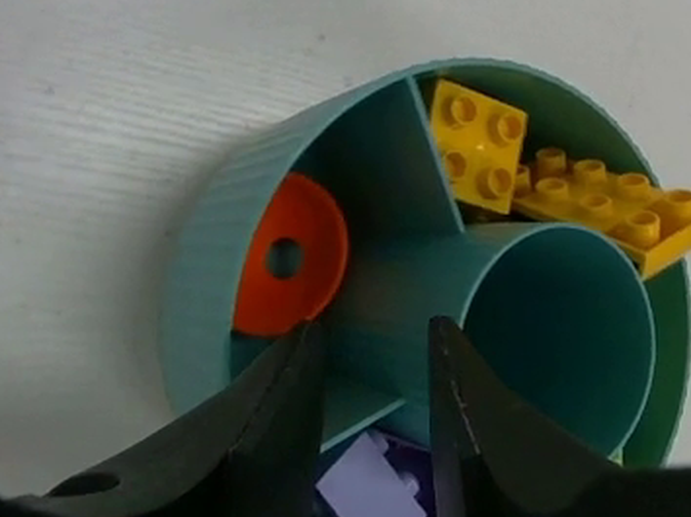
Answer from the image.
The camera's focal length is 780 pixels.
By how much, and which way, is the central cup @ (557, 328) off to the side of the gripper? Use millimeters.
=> 50 millimeters to the right
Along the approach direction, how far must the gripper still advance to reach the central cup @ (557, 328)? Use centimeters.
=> around 4.0 centimeters
